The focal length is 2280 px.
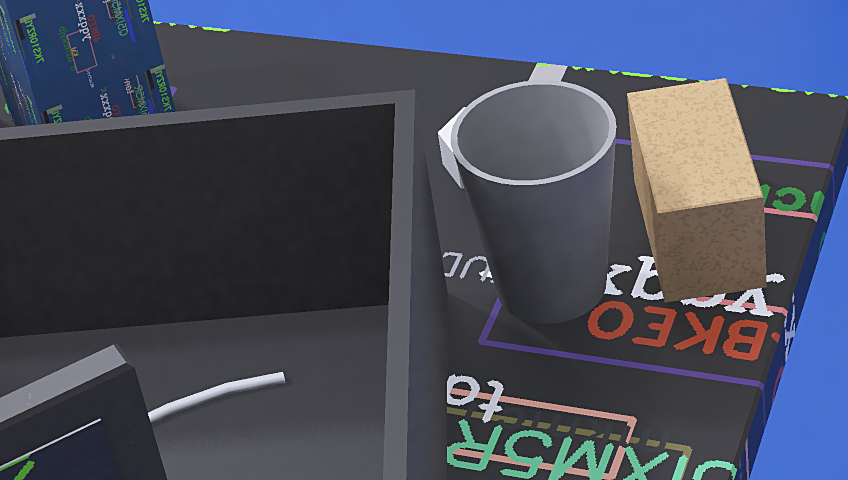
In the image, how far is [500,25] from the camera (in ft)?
8.64

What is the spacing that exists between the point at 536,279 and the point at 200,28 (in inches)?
12.56

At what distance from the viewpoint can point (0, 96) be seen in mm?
1226

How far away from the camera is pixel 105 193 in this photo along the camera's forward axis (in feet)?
3.33

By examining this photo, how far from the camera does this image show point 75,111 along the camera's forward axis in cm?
110.9

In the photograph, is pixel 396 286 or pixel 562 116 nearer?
pixel 396 286

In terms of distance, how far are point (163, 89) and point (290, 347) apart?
163mm

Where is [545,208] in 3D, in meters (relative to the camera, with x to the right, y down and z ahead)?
(0.052, -0.014, 0.982)

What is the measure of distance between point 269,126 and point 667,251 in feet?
0.61

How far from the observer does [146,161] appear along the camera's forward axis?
39.50 inches

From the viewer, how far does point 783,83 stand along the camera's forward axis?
248.7 cm

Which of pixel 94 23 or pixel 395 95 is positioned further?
pixel 94 23

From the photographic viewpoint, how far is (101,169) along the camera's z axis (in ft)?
3.30

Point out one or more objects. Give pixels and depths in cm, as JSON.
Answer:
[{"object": "box", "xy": [697, 190], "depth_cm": 101.1}]

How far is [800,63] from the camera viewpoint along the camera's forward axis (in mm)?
2510

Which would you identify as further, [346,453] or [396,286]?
[346,453]

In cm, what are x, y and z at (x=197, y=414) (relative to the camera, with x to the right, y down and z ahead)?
(-10.1, 7.8, 102.0)

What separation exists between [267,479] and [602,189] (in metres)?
0.19
